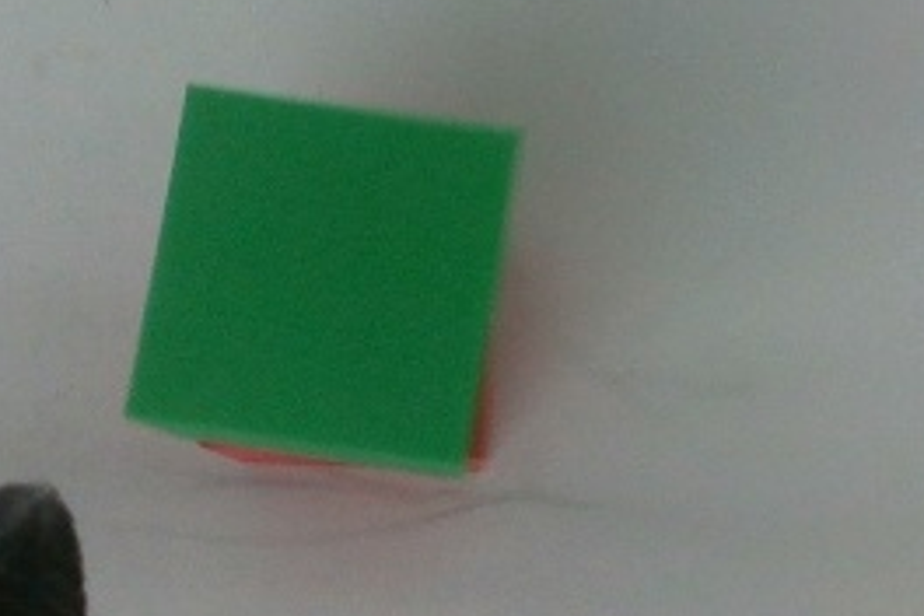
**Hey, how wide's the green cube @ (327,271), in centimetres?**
5.3

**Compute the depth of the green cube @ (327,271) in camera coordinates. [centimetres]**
24.0

